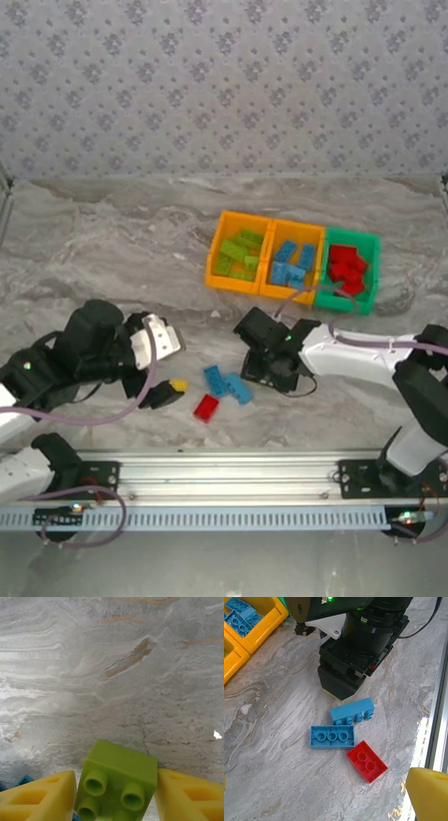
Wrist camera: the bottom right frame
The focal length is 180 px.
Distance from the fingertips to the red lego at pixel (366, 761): 174 mm.
